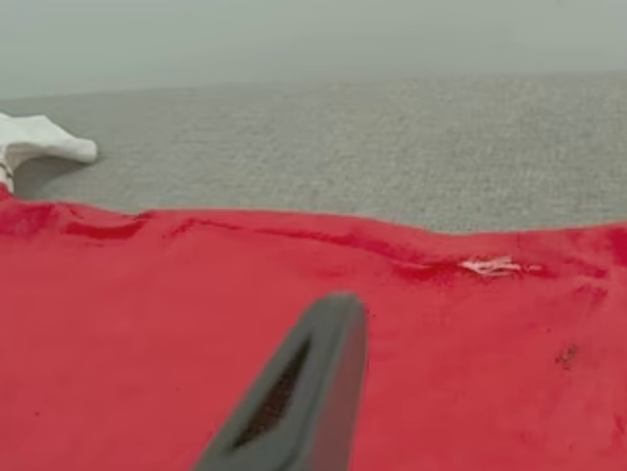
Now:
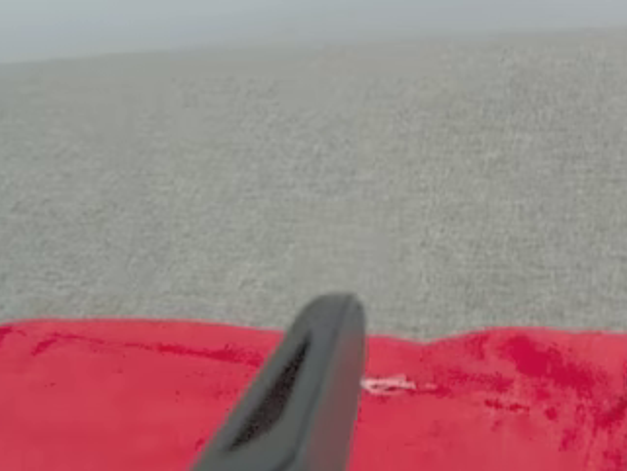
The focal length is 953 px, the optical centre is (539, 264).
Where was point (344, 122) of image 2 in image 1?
[344, 157]
